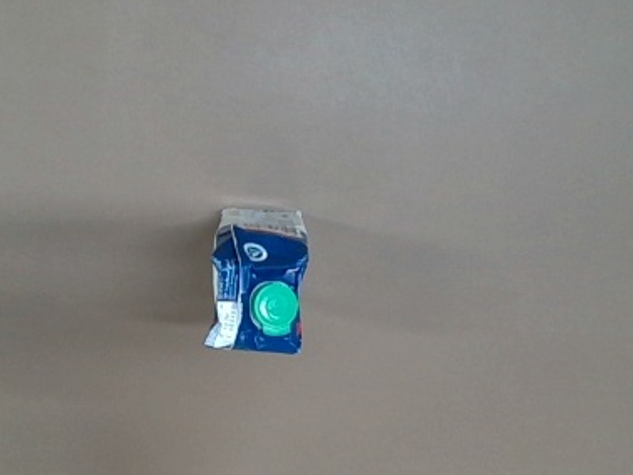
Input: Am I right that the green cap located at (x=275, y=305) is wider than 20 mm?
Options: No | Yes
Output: Yes
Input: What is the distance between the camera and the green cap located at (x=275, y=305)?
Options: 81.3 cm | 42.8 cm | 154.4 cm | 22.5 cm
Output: 42.8 cm
